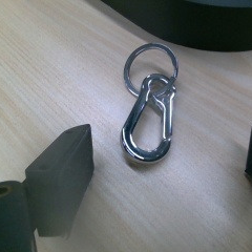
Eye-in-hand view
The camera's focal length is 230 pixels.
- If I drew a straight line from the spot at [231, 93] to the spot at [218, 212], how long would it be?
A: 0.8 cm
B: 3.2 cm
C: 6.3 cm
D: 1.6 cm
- C
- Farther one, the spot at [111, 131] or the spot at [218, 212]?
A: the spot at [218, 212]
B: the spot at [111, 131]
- B
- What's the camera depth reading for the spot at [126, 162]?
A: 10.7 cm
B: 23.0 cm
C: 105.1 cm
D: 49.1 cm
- A
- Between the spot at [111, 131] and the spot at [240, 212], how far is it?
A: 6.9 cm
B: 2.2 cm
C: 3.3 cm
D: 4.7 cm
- A
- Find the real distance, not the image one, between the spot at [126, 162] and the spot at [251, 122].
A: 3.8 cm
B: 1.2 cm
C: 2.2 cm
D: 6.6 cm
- D
